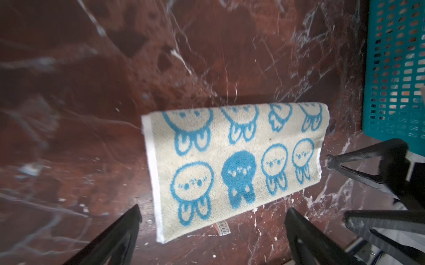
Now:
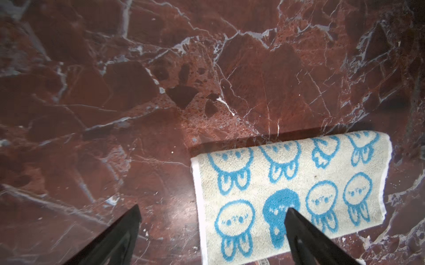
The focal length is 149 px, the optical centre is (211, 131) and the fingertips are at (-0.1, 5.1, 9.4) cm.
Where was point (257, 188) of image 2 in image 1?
[216, 149]
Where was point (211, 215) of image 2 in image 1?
[165, 177]
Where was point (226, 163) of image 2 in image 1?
[185, 121]
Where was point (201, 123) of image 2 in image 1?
[153, 78]
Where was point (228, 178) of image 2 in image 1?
[187, 138]
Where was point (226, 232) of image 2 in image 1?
[183, 197]
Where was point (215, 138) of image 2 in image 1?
[170, 96]
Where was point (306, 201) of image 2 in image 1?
[262, 163]
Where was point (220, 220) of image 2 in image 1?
[177, 183]
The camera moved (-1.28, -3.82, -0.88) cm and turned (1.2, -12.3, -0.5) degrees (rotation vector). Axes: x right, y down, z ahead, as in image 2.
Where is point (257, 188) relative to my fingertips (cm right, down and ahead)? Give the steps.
Match in image 1: (216, 149)
Lens distortion: small, but non-square pixels can throw off triangulation
Depth by eye ≈ 17.6 cm
Right of the camera ≈ 5.4 cm
Down from the camera ≈ 6.2 cm
Offset = (right, down, depth) - fingertips = (5.4, 6.2, 17.6) - (-0.1, 5.1, 9.4) = (5.5, 1.1, 8.2) cm
Is that point where the fingertips would close? no
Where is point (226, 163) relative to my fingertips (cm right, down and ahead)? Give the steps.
Match in image 1: (185, 121)
Lens distortion: small, but non-square pixels can throw off triangulation
Depth by eye ≈ 16.1 cm
Right of the camera ≈ 1.6 cm
Down from the camera ≈ 3.2 cm
Offset = (right, down, depth) - fingertips = (1.6, 3.2, 16.1) - (-0.1, 5.1, 9.4) = (1.7, -1.9, 6.7) cm
Is that point where the fingertips would close? no
